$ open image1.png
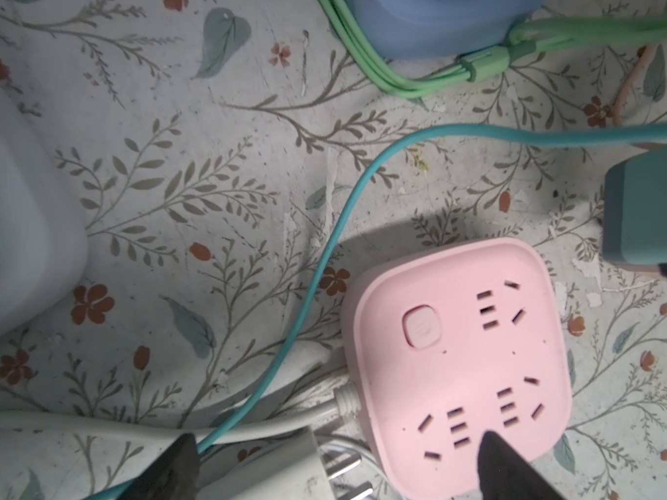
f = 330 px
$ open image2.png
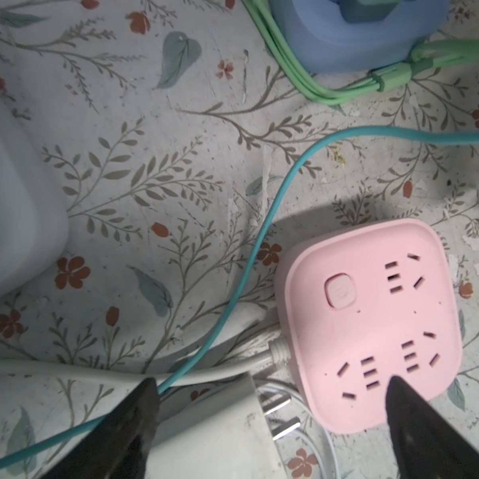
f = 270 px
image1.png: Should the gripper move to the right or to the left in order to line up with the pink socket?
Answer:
right
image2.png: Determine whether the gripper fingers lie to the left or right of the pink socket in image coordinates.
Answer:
left
